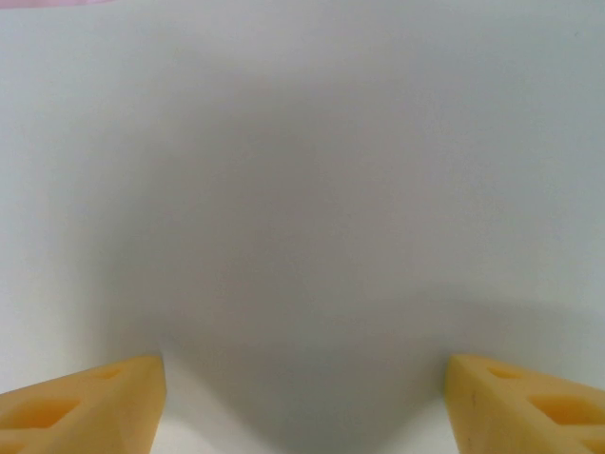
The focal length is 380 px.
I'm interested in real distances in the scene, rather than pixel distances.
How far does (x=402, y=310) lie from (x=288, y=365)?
3.1cm

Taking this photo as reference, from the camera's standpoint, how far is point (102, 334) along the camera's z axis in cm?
8.9

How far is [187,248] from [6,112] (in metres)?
0.048

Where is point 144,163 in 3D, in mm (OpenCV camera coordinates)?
(-34, -14, 81)

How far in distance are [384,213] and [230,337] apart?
0.152ft

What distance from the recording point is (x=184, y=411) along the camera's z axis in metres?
0.093

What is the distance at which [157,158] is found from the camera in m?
0.081

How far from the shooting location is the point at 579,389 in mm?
70

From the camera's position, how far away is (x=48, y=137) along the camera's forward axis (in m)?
0.080

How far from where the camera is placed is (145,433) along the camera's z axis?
8.3 cm

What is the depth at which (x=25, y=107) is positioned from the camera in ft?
0.258

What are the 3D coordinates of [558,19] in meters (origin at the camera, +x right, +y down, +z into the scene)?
(0.053, -0.042, 0.076)

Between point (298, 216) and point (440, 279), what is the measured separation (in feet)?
0.119

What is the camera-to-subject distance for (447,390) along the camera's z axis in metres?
0.091

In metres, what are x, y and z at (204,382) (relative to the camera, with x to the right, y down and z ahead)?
(-0.024, 0.038, 0.092)

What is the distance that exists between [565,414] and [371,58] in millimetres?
79

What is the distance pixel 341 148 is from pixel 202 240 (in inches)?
1.46

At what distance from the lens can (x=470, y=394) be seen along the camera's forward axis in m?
0.079
